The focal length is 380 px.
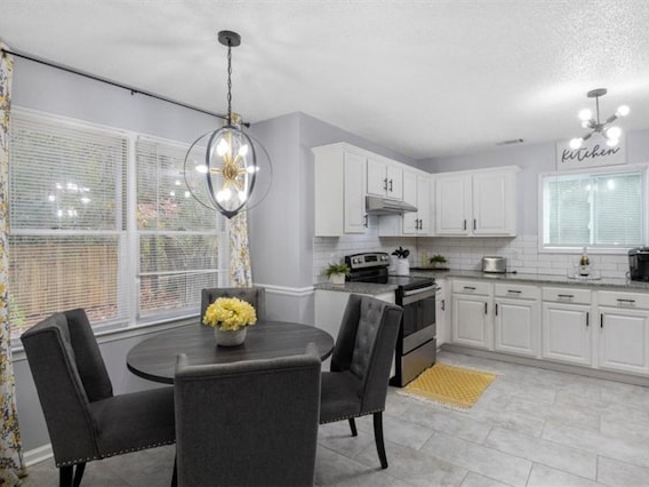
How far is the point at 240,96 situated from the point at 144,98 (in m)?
0.75

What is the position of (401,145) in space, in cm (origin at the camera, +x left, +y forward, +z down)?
(-96, 462, -121)

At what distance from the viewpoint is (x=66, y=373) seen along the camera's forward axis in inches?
67.0

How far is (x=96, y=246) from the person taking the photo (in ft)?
9.26

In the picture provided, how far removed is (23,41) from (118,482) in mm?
2645

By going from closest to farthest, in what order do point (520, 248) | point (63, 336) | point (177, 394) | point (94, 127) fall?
point (177, 394)
point (63, 336)
point (94, 127)
point (520, 248)

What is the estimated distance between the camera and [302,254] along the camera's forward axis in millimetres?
3485

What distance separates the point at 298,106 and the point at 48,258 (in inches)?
86.7

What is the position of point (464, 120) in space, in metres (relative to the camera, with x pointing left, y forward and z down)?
(-1.37, 3.61, -1.20)

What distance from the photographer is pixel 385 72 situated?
8.55 ft

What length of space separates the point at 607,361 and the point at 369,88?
3.40m

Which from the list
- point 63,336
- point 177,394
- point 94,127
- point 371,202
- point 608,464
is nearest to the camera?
point 177,394

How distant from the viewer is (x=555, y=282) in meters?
3.75

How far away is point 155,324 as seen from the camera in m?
3.09

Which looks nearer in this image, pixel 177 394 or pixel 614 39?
pixel 177 394

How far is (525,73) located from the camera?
2568mm

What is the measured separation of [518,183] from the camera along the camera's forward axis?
14.9 feet

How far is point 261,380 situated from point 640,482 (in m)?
2.33

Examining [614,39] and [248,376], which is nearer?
[248,376]

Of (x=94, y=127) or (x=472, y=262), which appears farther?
(x=472, y=262)

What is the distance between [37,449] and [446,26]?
3.57m

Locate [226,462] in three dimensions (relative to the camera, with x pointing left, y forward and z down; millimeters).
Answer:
(336, 1314, 757)

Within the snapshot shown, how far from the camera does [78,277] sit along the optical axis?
2729mm
